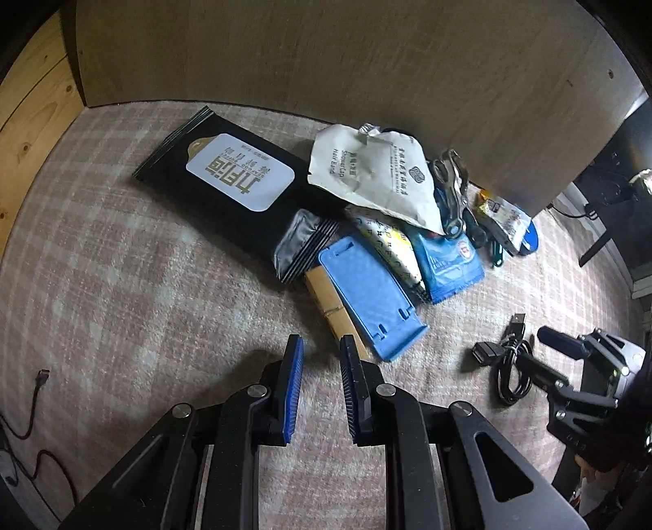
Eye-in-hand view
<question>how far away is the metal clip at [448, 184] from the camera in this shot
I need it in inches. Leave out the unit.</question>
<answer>6.6</answer>
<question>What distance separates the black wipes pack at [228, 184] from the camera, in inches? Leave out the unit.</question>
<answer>5.5</answer>
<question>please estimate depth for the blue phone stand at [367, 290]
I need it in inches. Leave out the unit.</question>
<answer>5.8</answer>
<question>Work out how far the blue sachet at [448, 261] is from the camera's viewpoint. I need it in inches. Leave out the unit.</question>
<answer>6.1</answer>
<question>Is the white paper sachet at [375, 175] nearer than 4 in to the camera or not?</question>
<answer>No.</answer>
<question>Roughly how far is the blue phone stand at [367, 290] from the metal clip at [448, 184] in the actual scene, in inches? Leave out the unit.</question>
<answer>4.3</answer>
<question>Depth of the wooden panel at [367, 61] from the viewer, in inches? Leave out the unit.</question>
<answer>5.1</answer>
